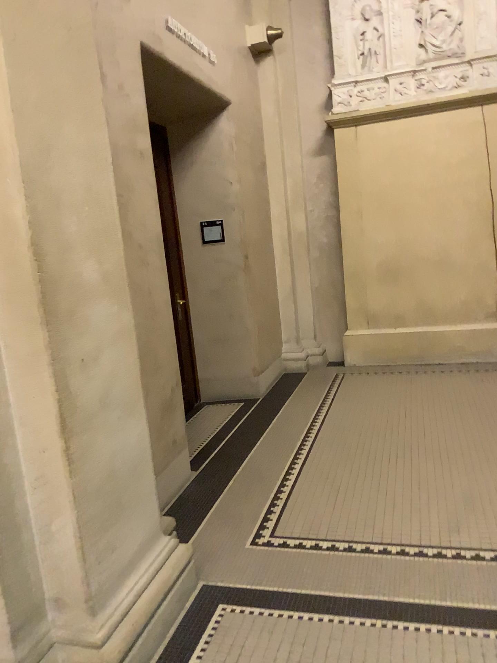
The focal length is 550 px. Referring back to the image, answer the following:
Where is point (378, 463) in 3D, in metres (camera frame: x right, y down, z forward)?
(0.81, 0.85, 3.49)

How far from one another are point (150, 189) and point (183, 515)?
191cm

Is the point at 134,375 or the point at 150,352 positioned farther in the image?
the point at 150,352

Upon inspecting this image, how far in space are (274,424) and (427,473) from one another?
143cm

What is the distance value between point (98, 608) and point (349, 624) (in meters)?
0.94

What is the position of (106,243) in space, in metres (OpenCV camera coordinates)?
(-0.54, -0.32, 2.06)

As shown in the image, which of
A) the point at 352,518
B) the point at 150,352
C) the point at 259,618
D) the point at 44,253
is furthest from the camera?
the point at 150,352

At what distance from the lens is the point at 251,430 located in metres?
4.34

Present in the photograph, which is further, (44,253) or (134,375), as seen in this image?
(134,375)

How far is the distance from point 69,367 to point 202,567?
4.26ft

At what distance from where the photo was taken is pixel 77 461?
71.9 inches

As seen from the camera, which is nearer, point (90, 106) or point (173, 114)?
point (90, 106)

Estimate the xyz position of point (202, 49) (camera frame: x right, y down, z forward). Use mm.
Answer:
(-365, -2149, 4223)

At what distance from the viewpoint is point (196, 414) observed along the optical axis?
480 cm

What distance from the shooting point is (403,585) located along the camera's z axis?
7.52ft

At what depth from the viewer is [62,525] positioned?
1.81 metres

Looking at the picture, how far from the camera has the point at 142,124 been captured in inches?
127

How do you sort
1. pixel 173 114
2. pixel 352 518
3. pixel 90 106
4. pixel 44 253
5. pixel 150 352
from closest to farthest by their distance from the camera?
1. pixel 44 253
2. pixel 90 106
3. pixel 352 518
4. pixel 150 352
5. pixel 173 114

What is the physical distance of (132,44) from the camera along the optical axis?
3121mm

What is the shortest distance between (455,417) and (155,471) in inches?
92.8

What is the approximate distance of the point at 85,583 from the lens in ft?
6.07

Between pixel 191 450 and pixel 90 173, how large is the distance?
2416 mm

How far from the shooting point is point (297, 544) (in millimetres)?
2686
